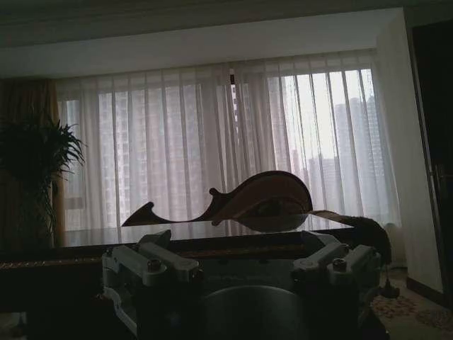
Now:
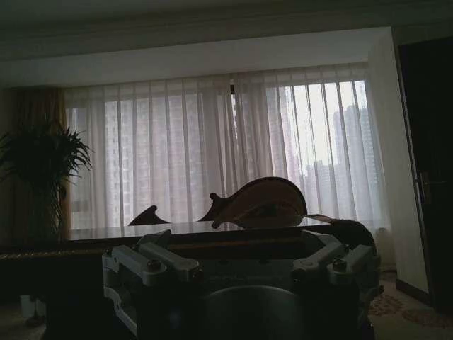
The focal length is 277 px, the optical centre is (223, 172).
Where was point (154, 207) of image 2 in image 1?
[151, 203]
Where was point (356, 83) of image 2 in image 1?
[362, 71]
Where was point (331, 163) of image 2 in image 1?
[336, 156]
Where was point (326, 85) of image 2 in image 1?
[331, 74]
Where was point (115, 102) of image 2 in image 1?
[109, 94]
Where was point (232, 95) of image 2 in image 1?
[232, 86]
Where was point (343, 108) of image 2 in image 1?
[349, 98]
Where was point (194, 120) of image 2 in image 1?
[192, 111]
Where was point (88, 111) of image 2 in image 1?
[80, 103]
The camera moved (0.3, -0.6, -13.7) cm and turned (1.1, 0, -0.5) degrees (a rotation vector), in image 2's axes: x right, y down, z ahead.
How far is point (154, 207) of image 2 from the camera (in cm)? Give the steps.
In image 1: (151, 203)
Lens distortion: small
Corrected for the turn = (151, 203) rotated by (-1.1, 0, 0.5) degrees = (151, 208)
Parallax in x = 151 - 154 = -3 px, too small to triangulate
Depth by eye: about 246.4 cm
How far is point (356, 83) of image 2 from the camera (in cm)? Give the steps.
In image 1: (362, 71)
Lens distortion: small
Corrected for the turn = (362, 71) rotated by (-1.1, 0, 0.5) degrees = (362, 78)
Parallax in x = 362 - 356 = 6 px, too small to triangulate
Depth by eye: about 312.9 cm
